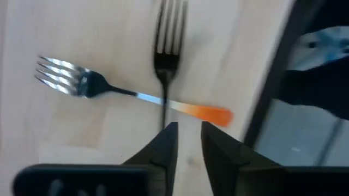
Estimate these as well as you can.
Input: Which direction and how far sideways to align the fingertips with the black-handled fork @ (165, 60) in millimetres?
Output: left: 19
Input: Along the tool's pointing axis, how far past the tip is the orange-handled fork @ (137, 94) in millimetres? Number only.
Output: 42
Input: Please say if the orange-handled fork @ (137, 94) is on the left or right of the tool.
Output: left
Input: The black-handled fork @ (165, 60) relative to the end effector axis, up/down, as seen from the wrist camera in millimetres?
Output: up: 35
